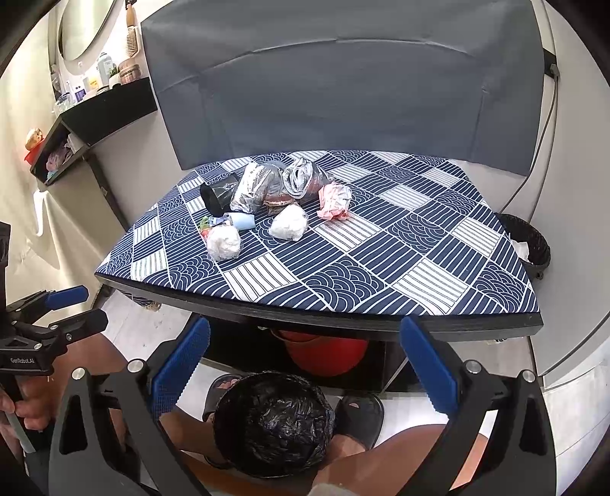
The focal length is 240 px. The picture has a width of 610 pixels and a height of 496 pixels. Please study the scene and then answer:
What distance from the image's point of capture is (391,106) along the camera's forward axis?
456 millimetres

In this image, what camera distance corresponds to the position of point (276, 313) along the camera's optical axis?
25.5 centimetres

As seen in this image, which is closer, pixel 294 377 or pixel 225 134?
pixel 294 377

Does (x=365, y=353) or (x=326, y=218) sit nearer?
(x=326, y=218)

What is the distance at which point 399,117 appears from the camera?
1.540ft

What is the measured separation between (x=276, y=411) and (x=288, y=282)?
1.382ft

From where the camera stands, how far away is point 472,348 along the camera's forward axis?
514 mm

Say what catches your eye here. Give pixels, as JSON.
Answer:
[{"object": "bin", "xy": [532, 243]}]

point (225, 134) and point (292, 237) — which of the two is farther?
point (225, 134)

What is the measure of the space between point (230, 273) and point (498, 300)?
0.345 m

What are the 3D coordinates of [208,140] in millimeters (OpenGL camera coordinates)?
(-290, 351, -626)

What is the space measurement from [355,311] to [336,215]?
0.159m

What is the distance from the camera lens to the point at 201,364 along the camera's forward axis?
621 millimetres

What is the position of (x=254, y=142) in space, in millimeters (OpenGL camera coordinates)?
(-138, 317, -611)

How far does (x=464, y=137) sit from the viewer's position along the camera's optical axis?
445mm

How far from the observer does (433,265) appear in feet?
0.880

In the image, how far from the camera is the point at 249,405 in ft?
1.541

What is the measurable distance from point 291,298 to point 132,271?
0.958 feet
